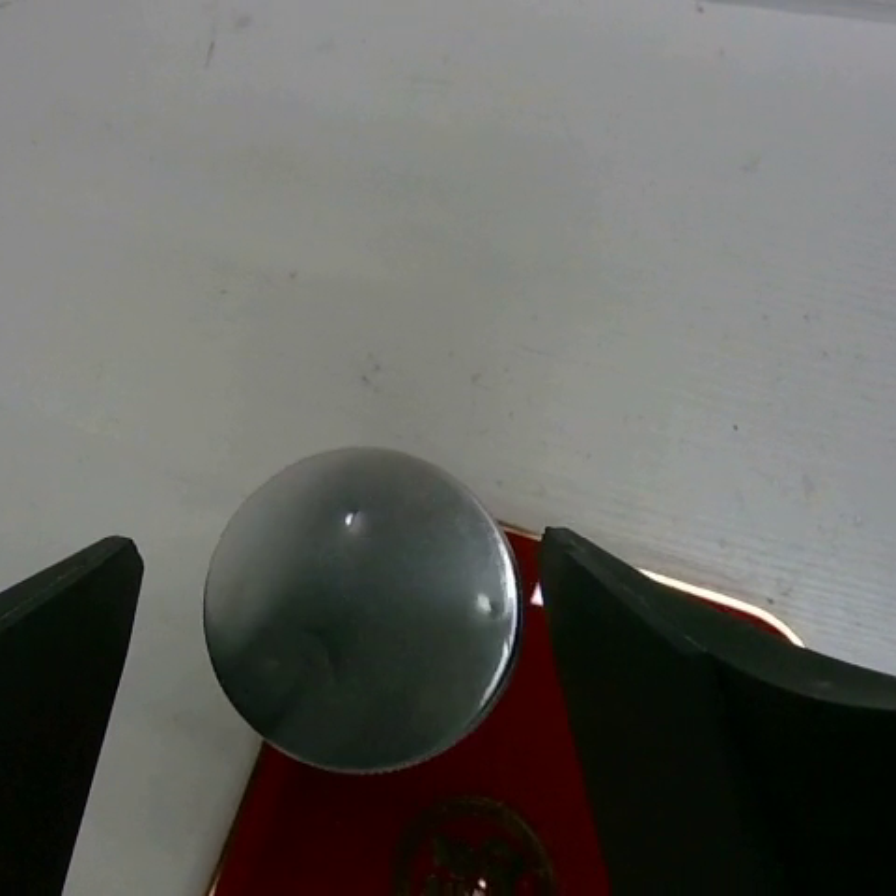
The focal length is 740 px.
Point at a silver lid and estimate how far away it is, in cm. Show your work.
Location: (364, 607)
Edges: (260, 490), (465, 732)
Size in the image = √((465 − 260)² + (732 − 490)²) = 317 px
Physical size ≈ 5.7 cm
Distance from the camera = focal length × physical size / size in the image = 740 × 5.7 / 317 = 13.3 cm
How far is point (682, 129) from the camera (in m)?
0.312
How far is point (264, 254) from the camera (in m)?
0.327
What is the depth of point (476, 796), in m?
0.256
